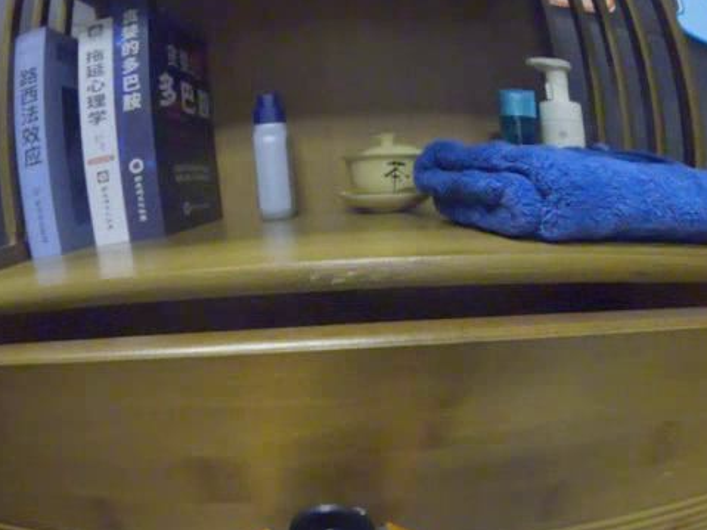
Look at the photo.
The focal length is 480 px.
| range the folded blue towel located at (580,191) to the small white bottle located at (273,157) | 29.0 centimetres. |
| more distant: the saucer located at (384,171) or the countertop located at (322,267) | The saucer. |
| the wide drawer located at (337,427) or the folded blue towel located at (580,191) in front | The wide drawer. |
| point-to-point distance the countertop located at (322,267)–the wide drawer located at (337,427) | 8.0 centimetres. |
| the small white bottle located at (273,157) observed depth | 43.2 centimetres. |
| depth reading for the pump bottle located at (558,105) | 43.2 centimetres. |
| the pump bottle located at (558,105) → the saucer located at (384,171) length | 20.0 centimetres. |
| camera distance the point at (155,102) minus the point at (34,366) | 24.3 centimetres. |
